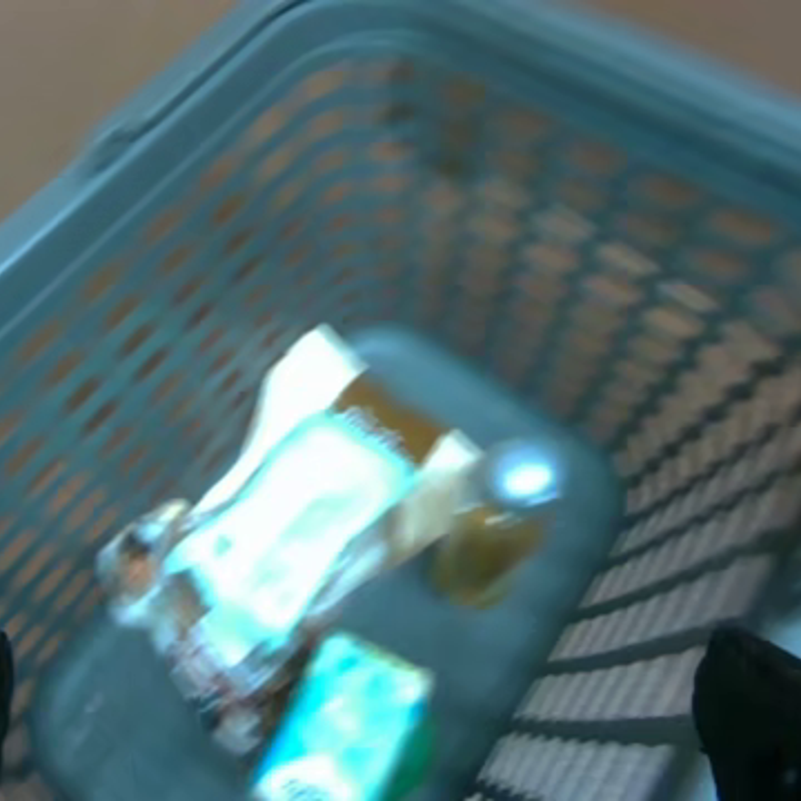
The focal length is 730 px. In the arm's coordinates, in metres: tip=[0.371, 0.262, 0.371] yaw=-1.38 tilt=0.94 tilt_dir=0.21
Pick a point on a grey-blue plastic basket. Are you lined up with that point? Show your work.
Grey-blue plastic basket: pixel (641, 259)
Where the gripper would land if it went straight down: (352, 744)
Error right in the picture ≈ 0.136 m
Error up in the picture ≈ 0.206 m
Picture right, in the arm's axes = (cos(yaw), sin(yaw)) = (cos(-1.38), sin(-1.38)) = (0.190, -0.982)
Picture up, in the arm's axes = (-sin(yaw), cos(yaw)) = (0.982, 0.190)
Move = error right × picture right + error up × picture up = 0.136 × (0.190, -0.982) + 0.206 × (0.982, 0.190) = (0.228, -0.094) m
Target = tip + move = (0.371, 0.262) + (0.228, -0.094) = (0.599, 0.168) m
Length of the move = √(0.228² + (-0.094)²) = 0.247 m
Lined up (within 0.02 m)? 0.247 ≥ 0.02, so no
